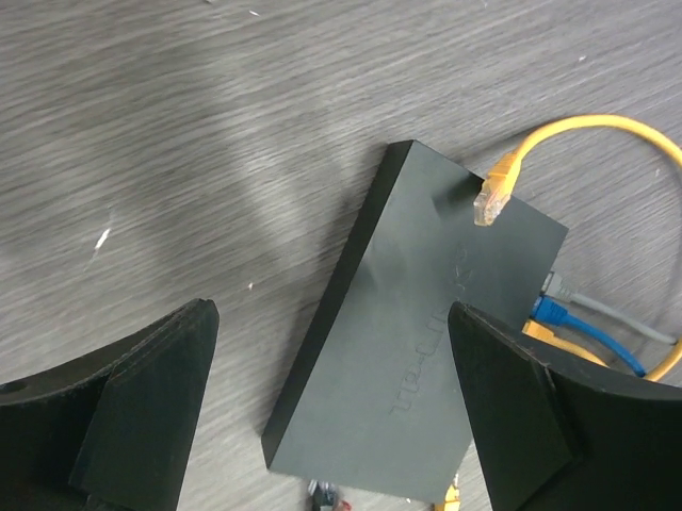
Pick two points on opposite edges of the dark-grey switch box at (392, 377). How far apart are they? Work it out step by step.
True span ≈ 15.5 cm
Edges: (344, 485), (481, 181)
Span in pixels = √((481 - 344)² + (485 - 181)²) = 333 px
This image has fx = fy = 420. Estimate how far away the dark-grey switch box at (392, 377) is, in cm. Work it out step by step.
Depth = focal length × true span / span in pixels = 420 × 15.5 / 333 = 19.5 cm
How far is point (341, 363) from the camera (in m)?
0.184
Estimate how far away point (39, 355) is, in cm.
16.8
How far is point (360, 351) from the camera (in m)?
0.186
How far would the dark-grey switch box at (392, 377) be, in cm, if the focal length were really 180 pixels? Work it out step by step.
Depth = focal length × true span / span in pixels = 180 × 15.5 / 333 = 8.4 cm
